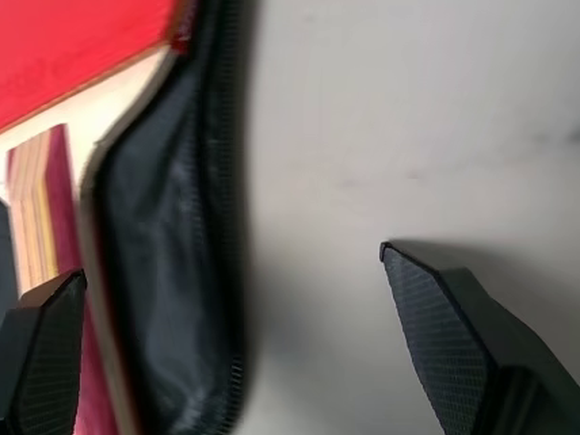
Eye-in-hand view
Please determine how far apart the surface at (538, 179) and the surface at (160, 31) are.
10.8 cm
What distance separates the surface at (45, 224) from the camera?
16.0 cm
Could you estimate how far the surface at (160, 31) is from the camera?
15.3 cm
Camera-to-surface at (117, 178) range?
16.8 cm
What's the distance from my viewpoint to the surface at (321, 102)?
15.2 cm
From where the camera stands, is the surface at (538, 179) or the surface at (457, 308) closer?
The surface at (457, 308)
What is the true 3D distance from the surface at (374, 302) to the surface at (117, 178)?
8.9 cm
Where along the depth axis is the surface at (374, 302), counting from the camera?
14.2 cm
